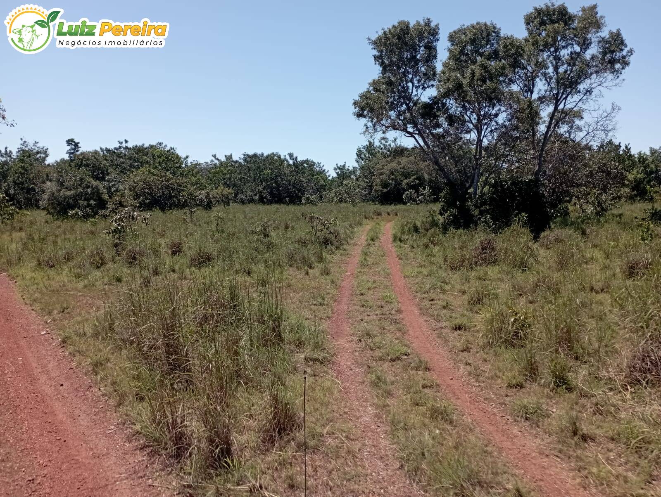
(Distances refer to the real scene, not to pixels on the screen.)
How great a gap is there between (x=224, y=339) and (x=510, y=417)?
3.59m

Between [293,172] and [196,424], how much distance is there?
40.6 metres

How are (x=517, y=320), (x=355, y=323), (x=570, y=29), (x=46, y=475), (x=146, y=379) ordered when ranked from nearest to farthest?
1. (x=46, y=475)
2. (x=146, y=379)
3. (x=517, y=320)
4. (x=355, y=323)
5. (x=570, y=29)

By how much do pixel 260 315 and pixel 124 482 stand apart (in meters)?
3.01

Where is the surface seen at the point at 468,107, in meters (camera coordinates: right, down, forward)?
(5.64, -5.76, 16.45)

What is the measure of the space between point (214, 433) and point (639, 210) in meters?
19.4

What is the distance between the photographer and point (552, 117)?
15.9m

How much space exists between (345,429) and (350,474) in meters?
0.62

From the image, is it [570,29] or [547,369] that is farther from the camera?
[570,29]

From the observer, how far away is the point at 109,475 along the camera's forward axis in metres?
3.74

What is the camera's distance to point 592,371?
4.86 metres

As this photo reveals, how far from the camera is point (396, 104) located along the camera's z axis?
17344mm

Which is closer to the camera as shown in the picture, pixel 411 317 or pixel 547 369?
pixel 547 369

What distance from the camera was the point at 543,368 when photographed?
16.9ft

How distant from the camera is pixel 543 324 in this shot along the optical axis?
5.94 meters

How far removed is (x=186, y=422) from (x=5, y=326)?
16.6ft

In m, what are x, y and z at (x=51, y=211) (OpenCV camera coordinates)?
(-14.89, -1.99, 21.44)

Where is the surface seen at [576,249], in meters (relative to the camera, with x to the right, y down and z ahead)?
(6.31, 0.02, 10.30)

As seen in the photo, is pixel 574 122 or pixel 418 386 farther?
pixel 574 122

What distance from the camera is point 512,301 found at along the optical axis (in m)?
7.45

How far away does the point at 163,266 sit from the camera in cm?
878

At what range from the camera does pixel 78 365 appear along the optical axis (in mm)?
5707

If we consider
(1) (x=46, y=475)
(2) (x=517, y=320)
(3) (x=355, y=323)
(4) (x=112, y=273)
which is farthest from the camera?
(4) (x=112, y=273)
